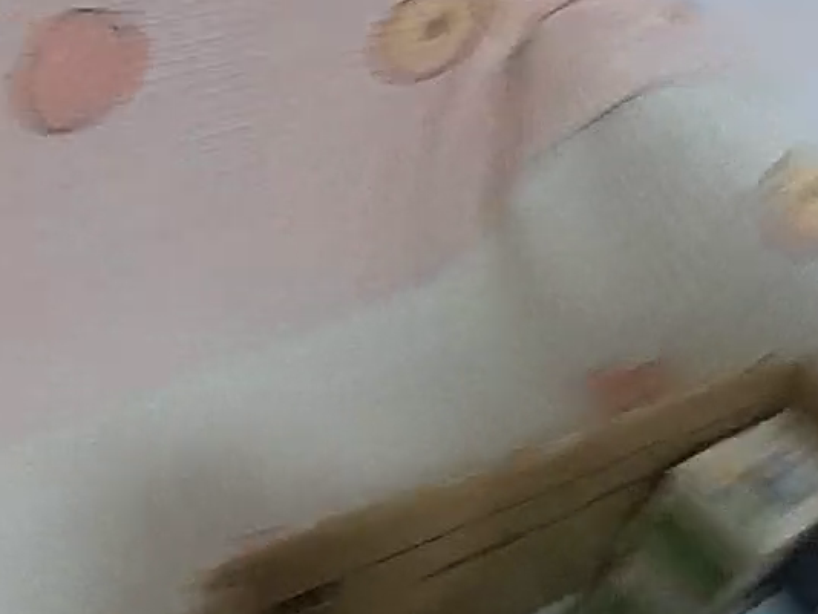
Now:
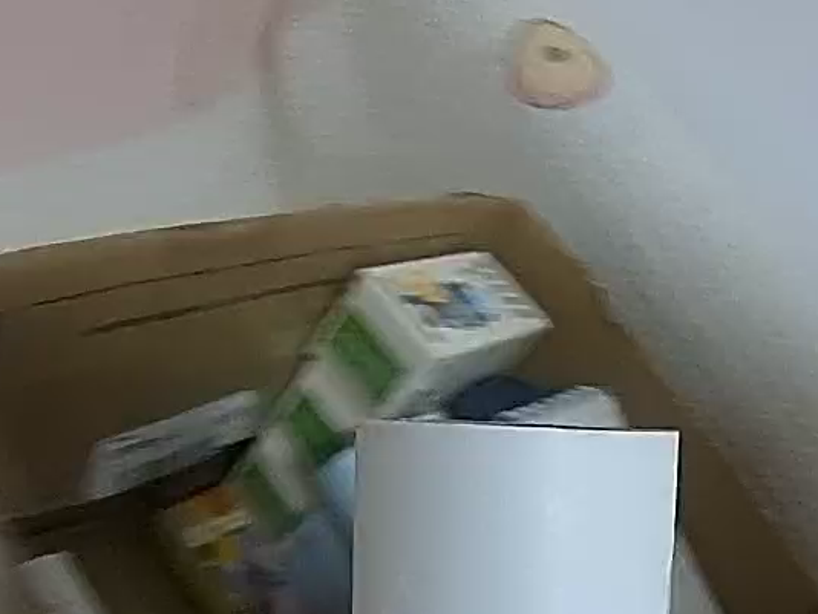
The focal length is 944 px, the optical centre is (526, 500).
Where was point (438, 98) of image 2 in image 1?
[694, 249]
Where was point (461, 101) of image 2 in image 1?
[720, 251]
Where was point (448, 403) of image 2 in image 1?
[780, 582]
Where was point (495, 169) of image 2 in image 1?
[767, 320]
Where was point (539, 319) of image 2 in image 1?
out of view
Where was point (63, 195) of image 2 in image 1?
[308, 377]
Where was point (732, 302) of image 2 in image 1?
out of view
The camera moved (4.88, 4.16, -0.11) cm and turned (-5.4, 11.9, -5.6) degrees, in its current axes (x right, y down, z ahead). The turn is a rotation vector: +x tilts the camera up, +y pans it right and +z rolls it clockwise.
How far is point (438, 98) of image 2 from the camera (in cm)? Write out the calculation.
Match in image 1: (694, 249)
Lens distortion: too large to triangulate
Depth ≈ 44.9 cm
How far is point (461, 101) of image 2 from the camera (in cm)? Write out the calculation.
Match in image 1: (720, 251)
Lens distortion: too large to triangulate
Depth ≈ 44.2 cm
